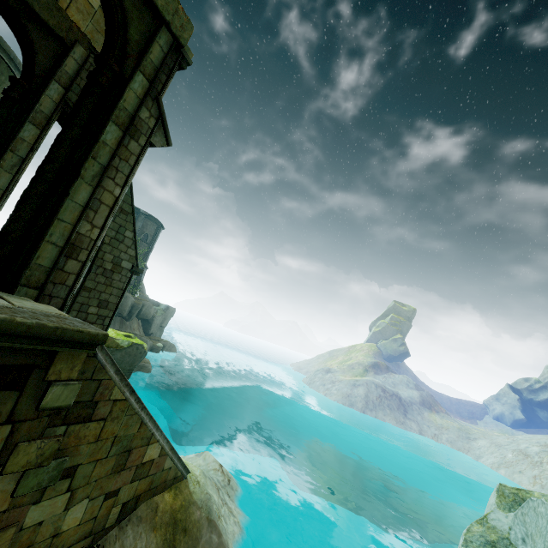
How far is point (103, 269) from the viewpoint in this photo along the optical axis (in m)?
10.7

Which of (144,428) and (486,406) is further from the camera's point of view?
(486,406)

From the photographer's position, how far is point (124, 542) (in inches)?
227

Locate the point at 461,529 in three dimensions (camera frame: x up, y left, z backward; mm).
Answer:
(-20964, -15408, -22492)

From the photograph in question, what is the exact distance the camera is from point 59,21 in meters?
8.04

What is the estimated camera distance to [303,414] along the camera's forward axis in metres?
37.3

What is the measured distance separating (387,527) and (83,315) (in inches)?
1027

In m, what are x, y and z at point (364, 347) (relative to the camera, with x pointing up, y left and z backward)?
(-18.17, -22.18, -67.48)

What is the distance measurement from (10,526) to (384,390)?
4590 cm

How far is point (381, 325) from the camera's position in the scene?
72458 millimetres

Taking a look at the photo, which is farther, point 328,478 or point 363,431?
point 363,431

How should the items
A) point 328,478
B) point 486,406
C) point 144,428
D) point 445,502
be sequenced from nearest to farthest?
point 144,428
point 445,502
point 328,478
point 486,406

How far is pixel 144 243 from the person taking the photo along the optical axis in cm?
3359

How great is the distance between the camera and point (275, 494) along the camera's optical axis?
1175 centimetres

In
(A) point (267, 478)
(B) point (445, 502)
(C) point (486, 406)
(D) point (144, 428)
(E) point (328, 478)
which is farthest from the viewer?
(C) point (486, 406)

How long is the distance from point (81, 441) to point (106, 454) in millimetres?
753

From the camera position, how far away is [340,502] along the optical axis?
25073 mm

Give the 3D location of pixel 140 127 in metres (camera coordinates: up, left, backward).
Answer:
(3.62, 3.30, -6.78)

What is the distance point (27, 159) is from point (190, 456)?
37.6 ft

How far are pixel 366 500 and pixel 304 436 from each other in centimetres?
1074

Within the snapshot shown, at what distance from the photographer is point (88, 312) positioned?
34.6ft

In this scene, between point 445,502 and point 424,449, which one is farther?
point 424,449

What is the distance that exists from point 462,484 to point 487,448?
23.7 ft
